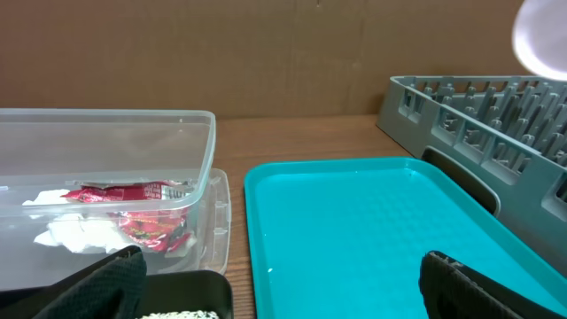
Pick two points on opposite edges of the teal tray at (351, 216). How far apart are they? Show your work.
Real span ≈ 30.5 cm
Edge pixels: (250, 240), (515, 235)
Span in pixels = sqrt((515 - 250)^2 + (240 - 235)^2) = 265 px
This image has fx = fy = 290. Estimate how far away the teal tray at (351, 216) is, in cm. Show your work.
Distance from the camera = focal length * real span / span in pixels = 290 * 30.5 / 265 = 33.4 cm
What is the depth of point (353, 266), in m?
0.29
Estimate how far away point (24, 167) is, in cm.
36.0
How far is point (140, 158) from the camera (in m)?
0.38
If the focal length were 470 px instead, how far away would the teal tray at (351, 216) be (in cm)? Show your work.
Distance from the camera = focal length * real span / span in pixels = 470 * 30.5 / 265 = 54.1 cm
